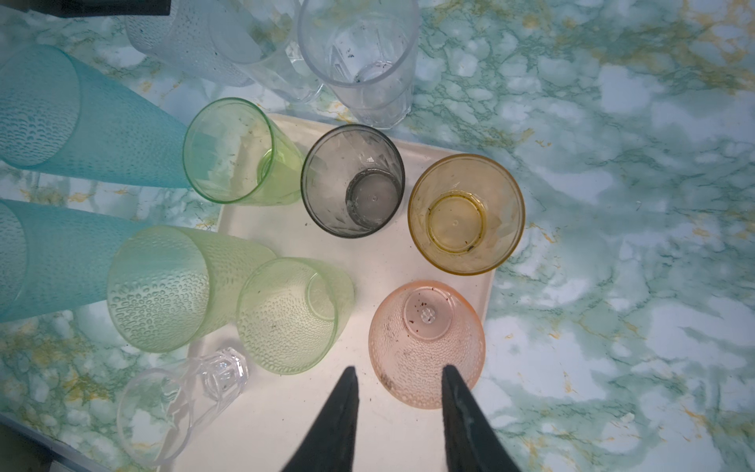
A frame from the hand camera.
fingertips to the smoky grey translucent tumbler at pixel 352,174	left by 4.0 cm, up by 1.9 cm, forward by 18.2 cm
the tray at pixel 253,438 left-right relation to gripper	left
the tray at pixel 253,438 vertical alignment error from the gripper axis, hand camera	down by 20.1 cm
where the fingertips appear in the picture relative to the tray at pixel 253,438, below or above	above
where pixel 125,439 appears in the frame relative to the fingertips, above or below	below
